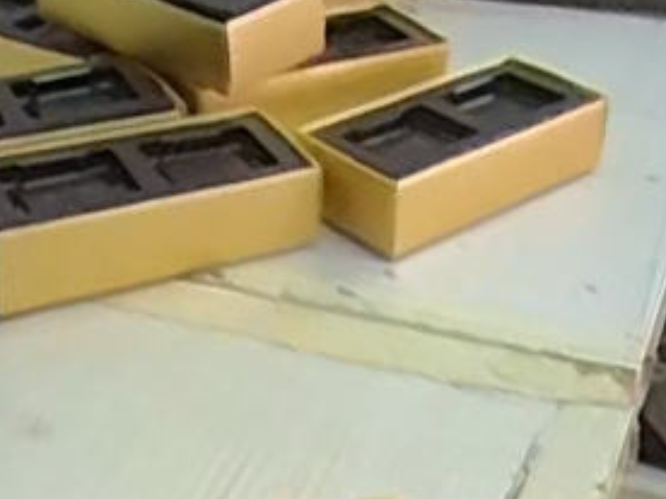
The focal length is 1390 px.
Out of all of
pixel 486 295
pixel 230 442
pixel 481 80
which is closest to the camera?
pixel 230 442

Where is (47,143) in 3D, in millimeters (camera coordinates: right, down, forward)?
(-99, -37, 491)

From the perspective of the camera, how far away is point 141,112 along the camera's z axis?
51.9cm

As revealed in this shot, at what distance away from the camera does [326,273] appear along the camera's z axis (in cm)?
48.3

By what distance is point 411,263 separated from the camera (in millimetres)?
483

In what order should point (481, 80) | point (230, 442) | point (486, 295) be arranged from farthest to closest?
point (481, 80) → point (486, 295) → point (230, 442)

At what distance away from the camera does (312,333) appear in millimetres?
451

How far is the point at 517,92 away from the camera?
0.550 metres

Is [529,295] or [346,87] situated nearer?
[529,295]

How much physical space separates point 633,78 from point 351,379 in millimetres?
326

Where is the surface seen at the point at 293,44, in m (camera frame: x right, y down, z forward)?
(-0.016, -0.082, 0.552)

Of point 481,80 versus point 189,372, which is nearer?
point 189,372

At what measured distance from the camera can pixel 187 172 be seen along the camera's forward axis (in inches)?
19.32

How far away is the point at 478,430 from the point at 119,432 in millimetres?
105

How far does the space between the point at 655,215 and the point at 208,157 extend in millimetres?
168

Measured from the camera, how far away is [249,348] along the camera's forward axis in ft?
1.459

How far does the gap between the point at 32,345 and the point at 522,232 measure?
177mm

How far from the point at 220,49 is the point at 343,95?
63 millimetres

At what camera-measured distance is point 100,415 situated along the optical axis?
420mm

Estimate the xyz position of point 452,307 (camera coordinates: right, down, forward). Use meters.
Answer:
(0.040, 0.019, 0.462)

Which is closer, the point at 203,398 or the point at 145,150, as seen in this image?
the point at 203,398

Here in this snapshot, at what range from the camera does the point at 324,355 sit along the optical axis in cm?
44.2

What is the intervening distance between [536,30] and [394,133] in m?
0.214
